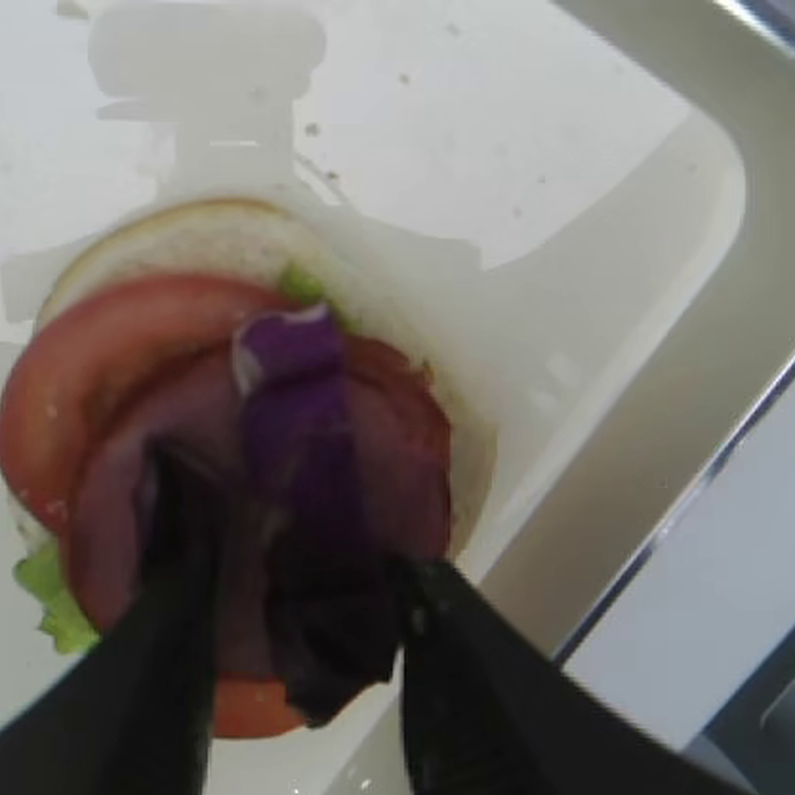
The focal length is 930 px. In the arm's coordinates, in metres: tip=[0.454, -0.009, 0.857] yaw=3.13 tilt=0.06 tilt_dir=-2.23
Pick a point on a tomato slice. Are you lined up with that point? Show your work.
Tomato slice: at (86, 361)
Spot straight below the gripper: (308, 606)
Offset right in the picture ≈ -0.033 m
Offset up in the picture ≈ 0.026 m
Picture right, in the arm's axes = (cos(yaw), sin(yaw)) = (cos(3.13), sin(3.13)) = (-1.000, 0.012)
Picture up, in the arm's axes = (-sin(yaw), cos(yaw)) = (-0.012, -1.000)
Move = offset right × picture right + offset up × picture up = -0.033 × (-1.000, 0.012) + 0.026 × (-0.012, -1.000) = (0.033, -0.026) m
New position = tip + move = (0.454, -0.009) + (0.033, -0.026) = (0.487, -0.035) m
Distance to move = √(0.033² + (-0.026)²) = 0.042 m
Lined up (within 0.02 m)? 0.042 ≥ 0.02, so no
